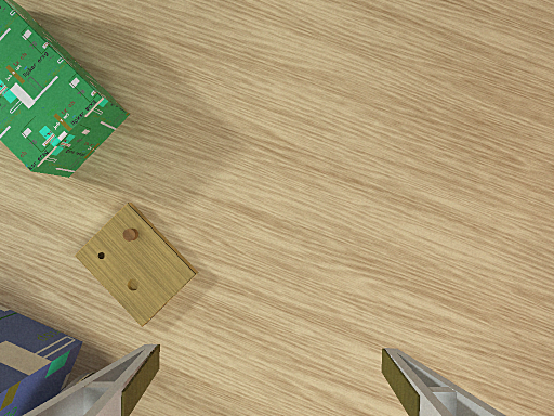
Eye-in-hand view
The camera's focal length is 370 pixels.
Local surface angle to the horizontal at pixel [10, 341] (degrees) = 90
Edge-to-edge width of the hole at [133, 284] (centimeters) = 1.0
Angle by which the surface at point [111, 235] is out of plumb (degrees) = 90
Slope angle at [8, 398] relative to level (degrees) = 90
